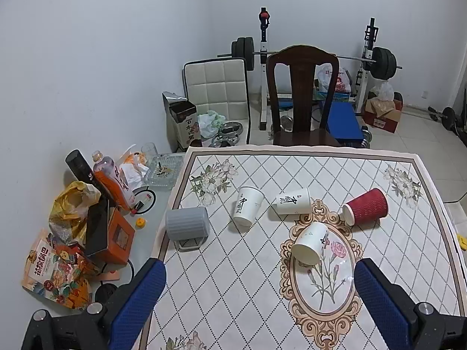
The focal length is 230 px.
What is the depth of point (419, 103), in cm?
226.5
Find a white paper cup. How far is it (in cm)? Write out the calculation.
Location: (249, 201)
Edges: (243, 225), (253, 188)
Size in pixels = √((253 − 243)² + (225 − 188)²) = 38 px
Actual size ≈ 10.2 cm
Depth = focal length × actual size ÷ size in pixels = 230 × 10.2 ÷ 38 = 61.7 cm
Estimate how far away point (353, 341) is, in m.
0.403
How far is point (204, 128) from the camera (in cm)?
129.5
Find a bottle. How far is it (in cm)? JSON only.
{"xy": [106, 171], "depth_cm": 53.5}
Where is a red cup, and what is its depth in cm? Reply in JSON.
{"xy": [369, 206], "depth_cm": 55.4}
